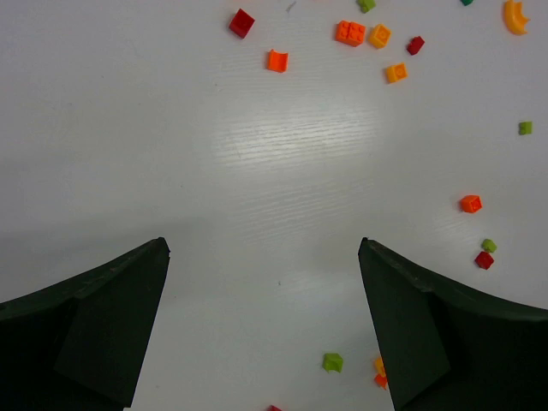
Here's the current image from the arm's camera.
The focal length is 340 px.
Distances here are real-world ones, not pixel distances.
Distance of point <256, 28> relative to point <494, 163>? 32.2 cm.
Which is nearer in depth, point <91, 70> or point <356, 89>? Point <91, 70>.
Point <356, 89> and point <91, 70>: distance? 23.7 cm.
What's the length of the vector from point <199, 34> to point <105, 169>? 13.8 cm.
Let me know the depth of point <256, 28>. 29.6 cm.
Depth of point <494, 163> from the viewer? 40.6 cm.
